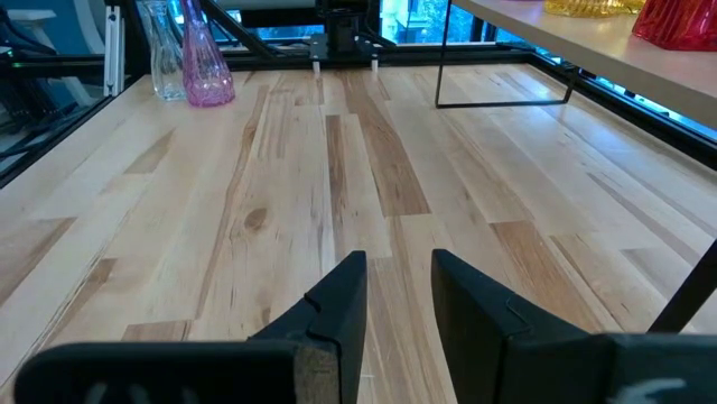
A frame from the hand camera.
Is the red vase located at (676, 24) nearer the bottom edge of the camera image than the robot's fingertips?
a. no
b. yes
a.
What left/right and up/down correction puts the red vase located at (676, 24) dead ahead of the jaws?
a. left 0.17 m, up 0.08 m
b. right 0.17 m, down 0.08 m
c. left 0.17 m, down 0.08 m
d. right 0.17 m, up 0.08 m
d.
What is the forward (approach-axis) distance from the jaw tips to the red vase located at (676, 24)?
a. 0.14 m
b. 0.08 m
a.
